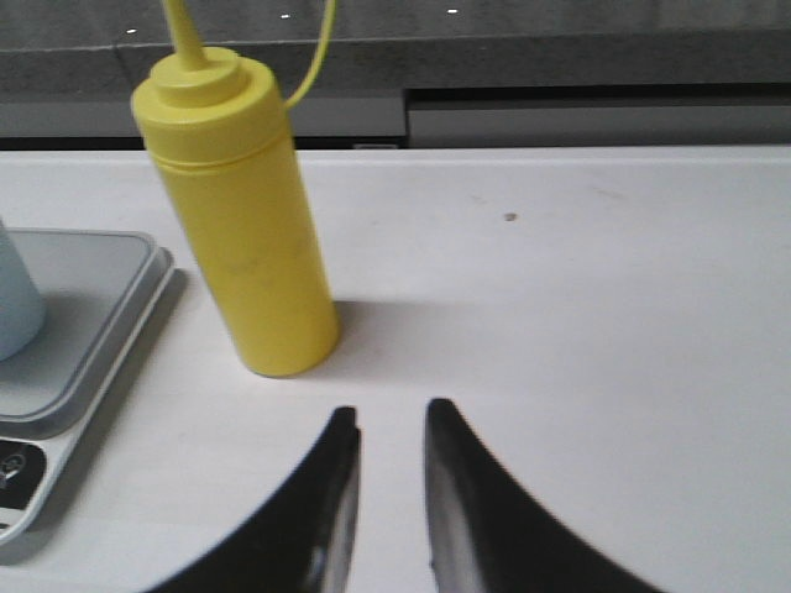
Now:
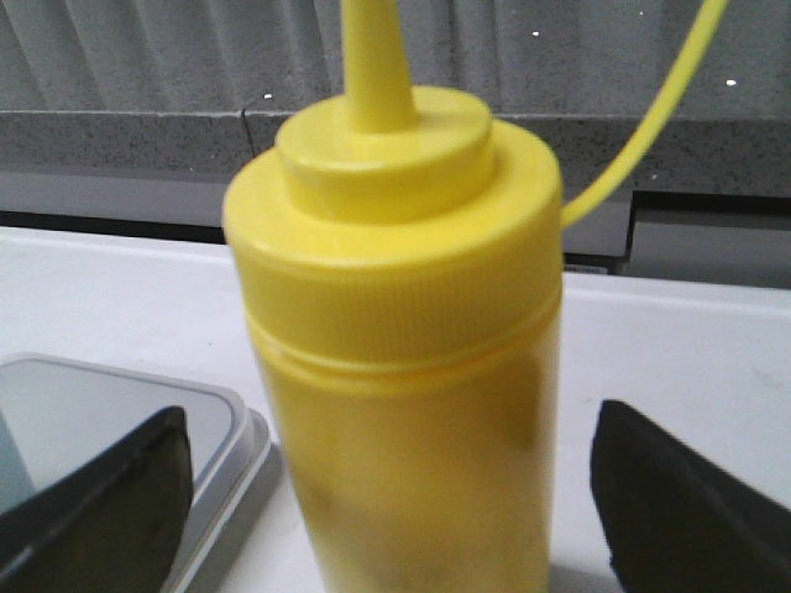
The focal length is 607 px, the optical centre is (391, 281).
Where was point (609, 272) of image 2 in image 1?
[399, 147]
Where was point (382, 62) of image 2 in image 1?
[190, 40]
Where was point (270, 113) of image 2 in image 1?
[135, 45]
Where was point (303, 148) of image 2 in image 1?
[162, 79]
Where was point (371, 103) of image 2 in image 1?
[189, 57]
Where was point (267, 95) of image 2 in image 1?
[130, 30]
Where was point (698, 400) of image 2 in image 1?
[434, 216]
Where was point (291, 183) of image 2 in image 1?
[159, 93]
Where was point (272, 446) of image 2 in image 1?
[176, 269]
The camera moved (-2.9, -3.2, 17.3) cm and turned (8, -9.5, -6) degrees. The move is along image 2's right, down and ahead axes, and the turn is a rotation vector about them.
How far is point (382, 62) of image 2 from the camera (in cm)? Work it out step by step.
Match in image 1: (190, 40)
Lens distortion: small
With the camera's turn undone = (190, 40) rotated by (-8, 9.5, 6) degrees = (323, 127)
Disparity in y = 127 - 62 = 65 px
Pixels from centre = 127 - 281 = -154 px
Depth = (focal length * move down - pixels from centre * move ahead) / disparity = (607 * (-3.2) - (-154) * 17.3) / 65 = (-1942.4 - (-2664.2)) / 65 = 721.8 / 65 = 11.1 cm
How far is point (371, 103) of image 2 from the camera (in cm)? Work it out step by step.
Match in image 1: (189, 57)
Lens distortion: small
With the camera's turn undone = (189, 57) rotated by (-8, 9.5, 6) degrees = (320, 142)
Disparity in x = 320 - 371 = -51 px
Pixels from centre = 320 - 391 = -71 px
Depth = (focal length * move right - pixels from centre * move ahead) / disparity = (607 * (-2.9) - (-71) * 17.3) / (-51) = (-1760.3 - (-1228.3)) / (-51) = -532 / (-51) = 10.4 cm
